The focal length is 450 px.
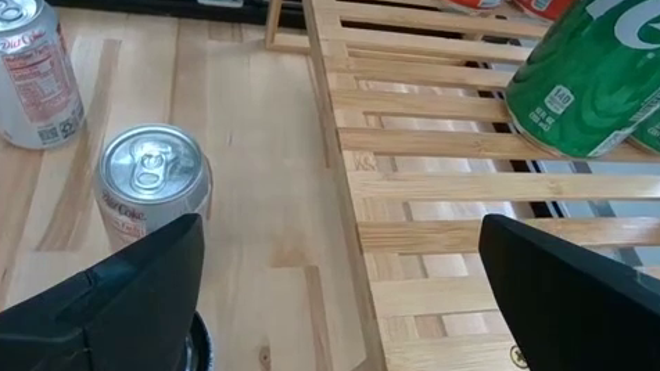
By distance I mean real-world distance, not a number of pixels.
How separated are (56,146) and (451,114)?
309 mm

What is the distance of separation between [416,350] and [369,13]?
207 millimetres

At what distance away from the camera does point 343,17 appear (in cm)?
27.9

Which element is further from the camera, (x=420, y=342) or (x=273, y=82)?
(x=273, y=82)

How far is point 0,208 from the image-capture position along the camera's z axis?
32.5 cm

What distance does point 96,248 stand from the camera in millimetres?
328

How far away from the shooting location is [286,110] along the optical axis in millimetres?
450

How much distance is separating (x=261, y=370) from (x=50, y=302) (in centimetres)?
27.2

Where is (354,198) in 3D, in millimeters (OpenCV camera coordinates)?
(11, 6, 205)

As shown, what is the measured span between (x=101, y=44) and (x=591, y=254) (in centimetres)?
47.5

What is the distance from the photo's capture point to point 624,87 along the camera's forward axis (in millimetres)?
203

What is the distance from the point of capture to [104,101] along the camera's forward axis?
0.40 meters

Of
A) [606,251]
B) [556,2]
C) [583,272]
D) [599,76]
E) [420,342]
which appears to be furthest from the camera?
[556,2]

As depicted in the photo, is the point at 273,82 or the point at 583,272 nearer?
the point at 583,272

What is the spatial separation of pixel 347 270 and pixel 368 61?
17.9 cm

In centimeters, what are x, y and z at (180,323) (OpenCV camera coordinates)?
(-3.0, 2.8, 9.1)

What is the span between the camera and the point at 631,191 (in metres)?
0.25

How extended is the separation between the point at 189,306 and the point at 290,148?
0.34m

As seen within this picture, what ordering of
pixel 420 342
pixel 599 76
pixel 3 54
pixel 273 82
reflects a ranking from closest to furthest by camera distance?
pixel 420 342 → pixel 599 76 → pixel 3 54 → pixel 273 82

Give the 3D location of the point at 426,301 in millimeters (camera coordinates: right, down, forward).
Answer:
(38, 46, 186)

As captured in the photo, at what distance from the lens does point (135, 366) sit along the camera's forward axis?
73 millimetres

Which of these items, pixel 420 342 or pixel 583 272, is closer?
pixel 583 272

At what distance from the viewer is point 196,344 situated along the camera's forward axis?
166mm
